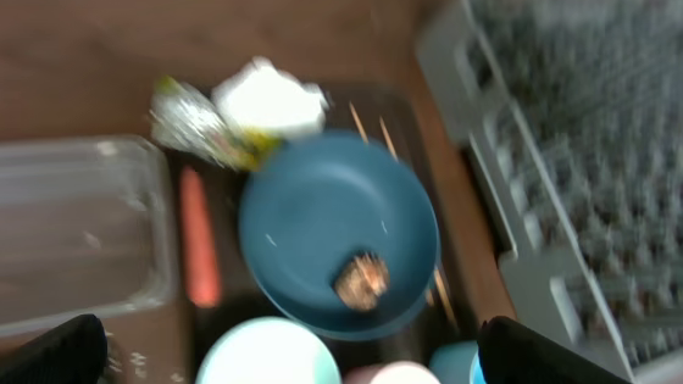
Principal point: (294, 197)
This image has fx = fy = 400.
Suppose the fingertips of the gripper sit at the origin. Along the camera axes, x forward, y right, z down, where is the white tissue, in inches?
(13.1, -1.3, -5.3)
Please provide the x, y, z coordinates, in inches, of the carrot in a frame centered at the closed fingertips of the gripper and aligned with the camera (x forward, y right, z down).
(10.4, -3.3, 1.2)
